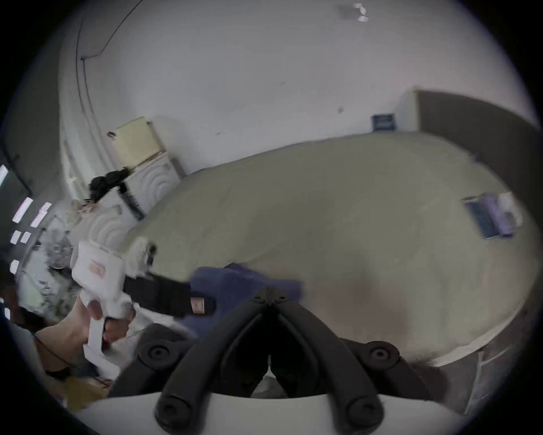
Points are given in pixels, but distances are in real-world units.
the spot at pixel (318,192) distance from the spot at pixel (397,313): 14.2 inches
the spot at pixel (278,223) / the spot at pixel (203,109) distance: 53.2 inches
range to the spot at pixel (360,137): 27.3 inches
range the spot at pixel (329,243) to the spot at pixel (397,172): 13.0 inches
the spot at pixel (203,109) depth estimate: 44.3 inches
